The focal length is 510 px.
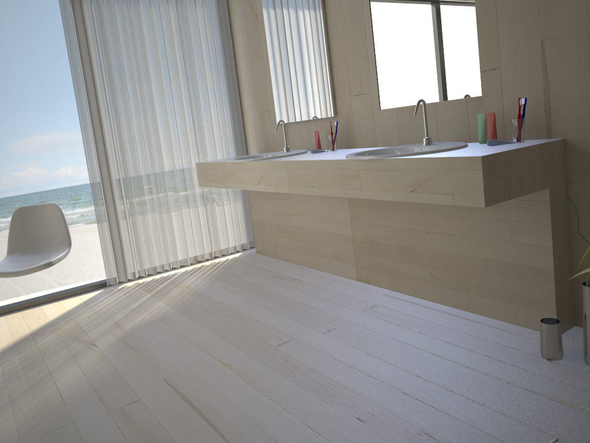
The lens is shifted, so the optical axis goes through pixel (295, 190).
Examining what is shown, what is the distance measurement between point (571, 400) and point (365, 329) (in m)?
0.91

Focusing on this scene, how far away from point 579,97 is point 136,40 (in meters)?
2.80

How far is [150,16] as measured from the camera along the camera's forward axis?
3.55 meters

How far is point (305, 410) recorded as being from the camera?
5.65 feet

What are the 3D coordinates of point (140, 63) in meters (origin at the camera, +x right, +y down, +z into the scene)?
(-1.08, -0.89, 3.58)

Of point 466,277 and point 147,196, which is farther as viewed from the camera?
point 147,196

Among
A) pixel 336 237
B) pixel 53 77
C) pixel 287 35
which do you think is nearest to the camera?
pixel 336 237

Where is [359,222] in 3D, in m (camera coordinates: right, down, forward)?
(0.37, 0.18, 2.91)

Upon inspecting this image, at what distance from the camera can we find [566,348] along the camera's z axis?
6.31ft

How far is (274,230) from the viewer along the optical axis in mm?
3728

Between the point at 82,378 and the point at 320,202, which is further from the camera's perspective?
the point at 320,202

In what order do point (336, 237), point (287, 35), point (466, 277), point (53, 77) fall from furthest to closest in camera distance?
1. point (53, 77)
2. point (287, 35)
3. point (336, 237)
4. point (466, 277)

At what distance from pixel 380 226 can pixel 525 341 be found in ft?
3.17

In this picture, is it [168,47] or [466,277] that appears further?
[168,47]

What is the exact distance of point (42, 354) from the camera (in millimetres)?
2492

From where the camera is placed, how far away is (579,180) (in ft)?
6.52

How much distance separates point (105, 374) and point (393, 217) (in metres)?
1.56

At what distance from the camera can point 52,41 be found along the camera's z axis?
12.4 metres

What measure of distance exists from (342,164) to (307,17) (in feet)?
4.19

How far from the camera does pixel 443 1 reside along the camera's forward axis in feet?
7.75

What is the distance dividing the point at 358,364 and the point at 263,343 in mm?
501

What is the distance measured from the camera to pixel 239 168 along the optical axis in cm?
316

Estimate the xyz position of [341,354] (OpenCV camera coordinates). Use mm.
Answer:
(191, 674, 2103)
